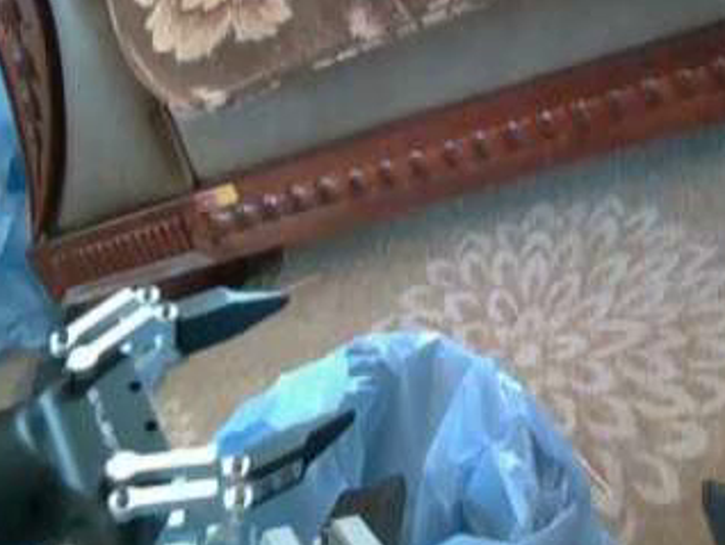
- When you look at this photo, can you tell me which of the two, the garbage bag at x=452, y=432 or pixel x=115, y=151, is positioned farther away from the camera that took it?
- Pixel x=115, y=151
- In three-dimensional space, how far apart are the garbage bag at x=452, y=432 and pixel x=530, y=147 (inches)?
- 19.9 in
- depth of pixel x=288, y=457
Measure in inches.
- 13.5 in
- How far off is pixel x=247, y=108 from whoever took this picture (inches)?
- 36.4 in
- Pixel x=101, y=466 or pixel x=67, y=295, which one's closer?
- Pixel x=101, y=466
